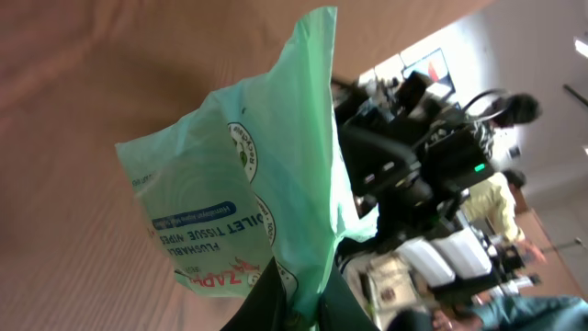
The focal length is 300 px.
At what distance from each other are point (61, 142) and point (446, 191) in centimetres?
40.9

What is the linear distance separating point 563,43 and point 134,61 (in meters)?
4.393

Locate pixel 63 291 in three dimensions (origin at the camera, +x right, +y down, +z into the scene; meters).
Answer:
(-0.155, 0.084, 0.197)

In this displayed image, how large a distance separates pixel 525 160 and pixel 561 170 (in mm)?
484

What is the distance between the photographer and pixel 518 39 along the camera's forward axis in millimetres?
3251

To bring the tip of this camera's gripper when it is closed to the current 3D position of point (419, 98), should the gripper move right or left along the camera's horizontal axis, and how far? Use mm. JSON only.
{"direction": "right", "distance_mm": 126}

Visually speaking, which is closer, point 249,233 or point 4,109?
point 249,233

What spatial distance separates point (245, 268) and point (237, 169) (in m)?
0.051

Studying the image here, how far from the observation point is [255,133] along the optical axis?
83mm

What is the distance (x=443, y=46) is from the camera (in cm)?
334.9

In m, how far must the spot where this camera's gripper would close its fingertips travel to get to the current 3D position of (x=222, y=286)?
0.065

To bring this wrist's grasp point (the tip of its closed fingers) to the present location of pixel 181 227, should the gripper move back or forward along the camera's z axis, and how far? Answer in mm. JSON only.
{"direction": "forward", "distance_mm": 40}

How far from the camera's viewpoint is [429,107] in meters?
0.302

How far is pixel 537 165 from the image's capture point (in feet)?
12.555

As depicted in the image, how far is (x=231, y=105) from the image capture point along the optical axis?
89 millimetres

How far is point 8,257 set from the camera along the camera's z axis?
0.182 m

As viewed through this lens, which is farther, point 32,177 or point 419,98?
point 419,98

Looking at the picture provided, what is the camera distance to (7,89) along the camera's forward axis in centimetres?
21.9

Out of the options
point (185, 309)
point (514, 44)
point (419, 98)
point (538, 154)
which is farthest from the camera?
point (538, 154)

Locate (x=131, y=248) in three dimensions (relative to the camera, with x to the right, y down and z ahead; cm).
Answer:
(-13.6, 6.9, 24.6)

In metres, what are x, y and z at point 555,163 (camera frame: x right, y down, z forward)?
(3.330, -0.033, 3.792)

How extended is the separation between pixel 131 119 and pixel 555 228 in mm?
4737

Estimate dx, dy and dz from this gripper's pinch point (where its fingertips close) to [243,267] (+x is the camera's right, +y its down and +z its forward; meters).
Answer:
(-0.023, 0.012, 0.039)

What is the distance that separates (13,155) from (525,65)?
14.347ft

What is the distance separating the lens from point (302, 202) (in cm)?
7.4

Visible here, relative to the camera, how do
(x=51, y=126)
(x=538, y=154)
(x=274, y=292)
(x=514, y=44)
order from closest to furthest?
(x=274, y=292) → (x=51, y=126) → (x=514, y=44) → (x=538, y=154)

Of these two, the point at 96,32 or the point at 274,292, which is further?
the point at 96,32
